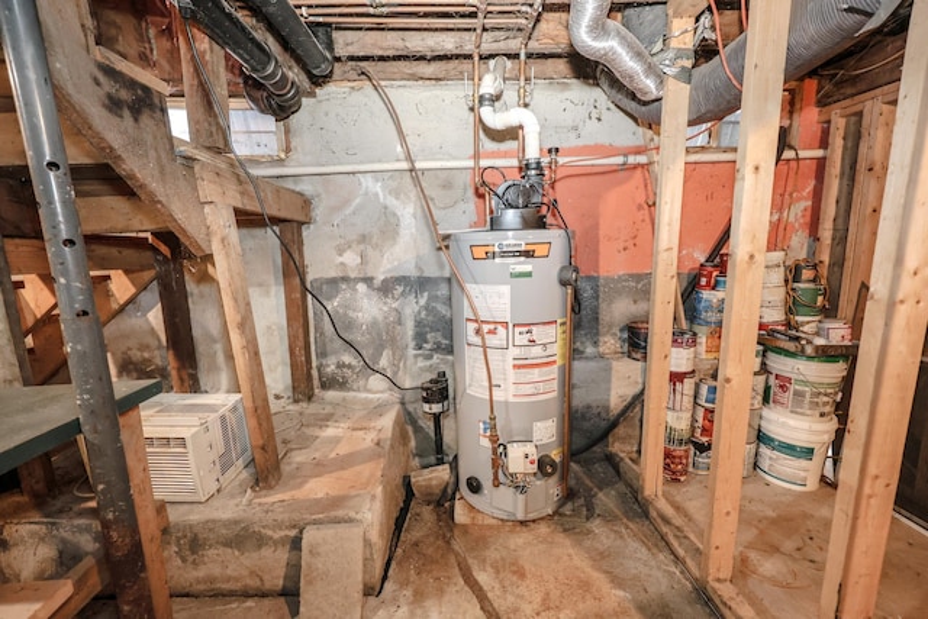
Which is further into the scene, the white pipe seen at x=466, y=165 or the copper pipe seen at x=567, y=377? white pipe
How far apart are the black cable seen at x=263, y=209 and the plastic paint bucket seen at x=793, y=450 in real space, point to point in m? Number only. 2.56
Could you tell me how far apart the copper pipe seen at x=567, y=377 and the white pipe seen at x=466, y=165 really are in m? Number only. 1.19
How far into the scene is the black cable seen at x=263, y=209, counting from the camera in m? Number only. 1.75
